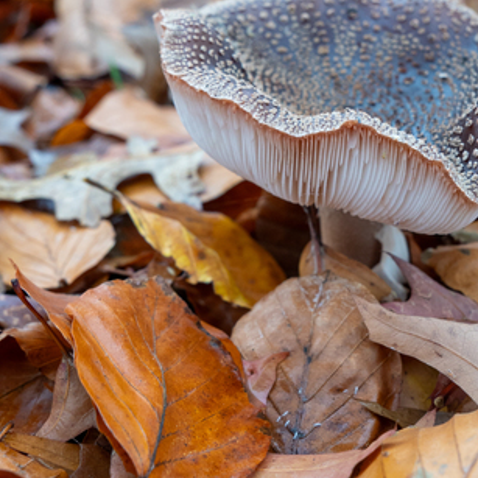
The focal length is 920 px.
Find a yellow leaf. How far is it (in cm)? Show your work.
Pixel: (209, 249)
Edge pixels: (119, 196), (274, 288)
Apparent size = sqrt((274 - 119)**2 + (288 - 196)**2) = 180 px
Physical size ~ 5.4 cm
Depth = focal length * physical size / apparent size = 920 * 5.4 / 180 = 27.6 cm
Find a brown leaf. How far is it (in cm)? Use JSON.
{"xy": [165, 390], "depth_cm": 22.0}
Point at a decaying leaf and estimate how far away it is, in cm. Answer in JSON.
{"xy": [72, 182], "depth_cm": 30.5}
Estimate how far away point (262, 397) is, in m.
0.228
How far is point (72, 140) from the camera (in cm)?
35.4
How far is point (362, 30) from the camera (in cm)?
30.3
